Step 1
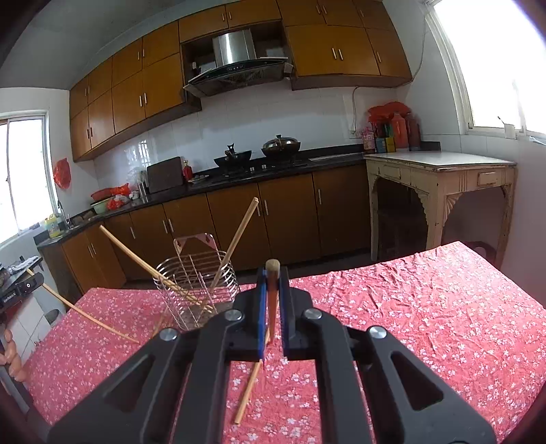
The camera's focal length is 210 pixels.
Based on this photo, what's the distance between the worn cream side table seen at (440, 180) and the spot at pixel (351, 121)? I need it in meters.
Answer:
1.42
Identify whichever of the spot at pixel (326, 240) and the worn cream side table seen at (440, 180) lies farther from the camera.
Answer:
spot at pixel (326, 240)
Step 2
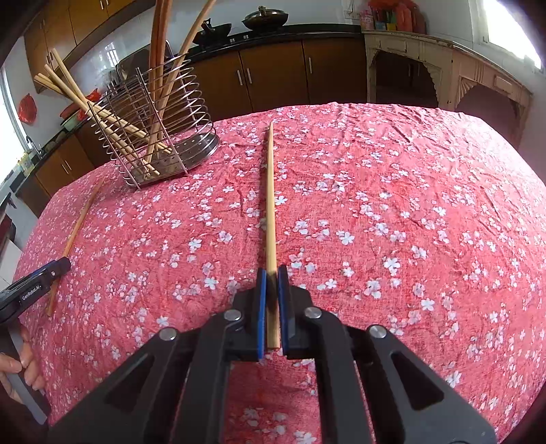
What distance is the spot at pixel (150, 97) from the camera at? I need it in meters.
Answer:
0.16
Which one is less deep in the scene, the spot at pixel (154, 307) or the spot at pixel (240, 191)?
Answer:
spot at pixel (154, 307)
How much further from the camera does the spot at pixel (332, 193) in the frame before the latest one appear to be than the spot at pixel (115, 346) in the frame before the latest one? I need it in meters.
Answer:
1.12
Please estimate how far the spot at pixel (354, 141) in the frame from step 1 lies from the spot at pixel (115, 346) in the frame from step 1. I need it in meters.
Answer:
2.15
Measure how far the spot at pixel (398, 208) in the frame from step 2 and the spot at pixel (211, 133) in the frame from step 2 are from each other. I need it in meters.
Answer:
0.24
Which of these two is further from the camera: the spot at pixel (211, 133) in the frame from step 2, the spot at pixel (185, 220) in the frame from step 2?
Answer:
spot at pixel (211, 133) in the frame from step 2
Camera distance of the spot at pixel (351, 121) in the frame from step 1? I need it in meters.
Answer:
1.74
